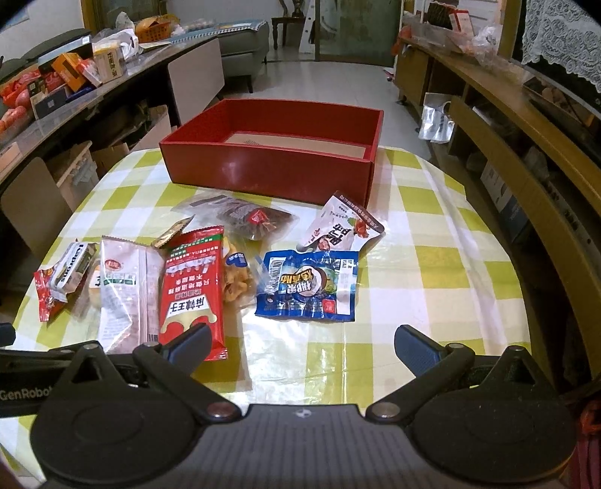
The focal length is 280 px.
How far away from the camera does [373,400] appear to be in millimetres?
196

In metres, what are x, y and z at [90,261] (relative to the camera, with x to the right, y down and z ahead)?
(-0.241, 0.000, 0.252)

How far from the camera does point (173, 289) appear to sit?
22.1 centimetres

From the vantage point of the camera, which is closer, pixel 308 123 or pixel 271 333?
pixel 271 333

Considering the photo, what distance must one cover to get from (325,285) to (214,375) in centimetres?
12.4

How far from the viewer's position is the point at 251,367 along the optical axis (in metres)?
0.216

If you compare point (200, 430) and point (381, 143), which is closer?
point (200, 430)

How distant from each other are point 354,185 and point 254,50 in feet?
4.510

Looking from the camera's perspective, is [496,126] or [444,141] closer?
[496,126]

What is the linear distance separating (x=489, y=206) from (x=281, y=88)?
135.5 cm

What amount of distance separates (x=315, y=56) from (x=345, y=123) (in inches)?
83.91

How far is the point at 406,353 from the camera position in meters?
0.116

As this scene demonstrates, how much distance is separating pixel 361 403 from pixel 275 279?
133 mm

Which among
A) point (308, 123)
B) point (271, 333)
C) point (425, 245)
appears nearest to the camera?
point (271, 333)

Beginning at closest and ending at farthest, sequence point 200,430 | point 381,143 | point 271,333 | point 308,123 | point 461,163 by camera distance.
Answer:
point 200,430 < point 271,333 < point 308,123 < point 461,163 < point 381,143

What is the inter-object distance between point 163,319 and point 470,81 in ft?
2.342

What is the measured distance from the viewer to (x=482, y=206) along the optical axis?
1.829ft

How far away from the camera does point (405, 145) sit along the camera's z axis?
97.2 centimetres

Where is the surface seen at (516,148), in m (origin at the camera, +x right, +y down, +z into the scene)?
(0.444, -0.236, 0.418)

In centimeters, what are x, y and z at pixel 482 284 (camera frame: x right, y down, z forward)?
(20.1, 2.5, 26.7)

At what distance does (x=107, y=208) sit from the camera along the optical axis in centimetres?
35.1

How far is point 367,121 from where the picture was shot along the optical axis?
0.398 metres

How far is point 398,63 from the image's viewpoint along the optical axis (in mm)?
1102
